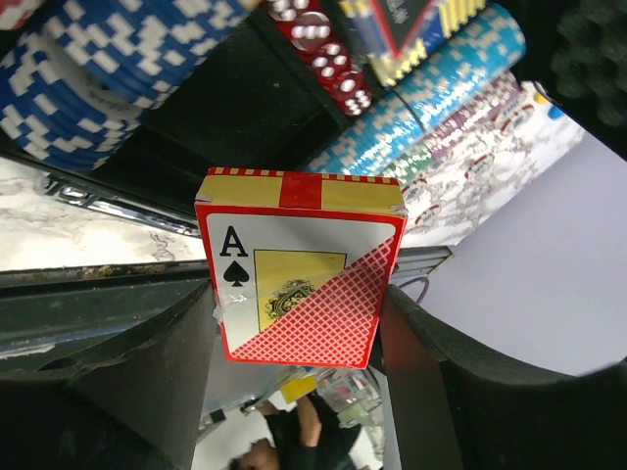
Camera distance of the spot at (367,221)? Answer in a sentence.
Seen from the camera, the spot at (367,221) lies at a depth of 11.8 cm.
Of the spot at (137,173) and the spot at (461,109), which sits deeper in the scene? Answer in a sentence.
Between the spot at (137,173) and the spot at (461,109), the one lying at greater depth is the spot at (461,109).
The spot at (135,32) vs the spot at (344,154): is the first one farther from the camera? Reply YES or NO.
NO
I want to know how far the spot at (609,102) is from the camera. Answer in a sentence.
The photo places the spot at (609,102) at a depth of 22.8 cm.
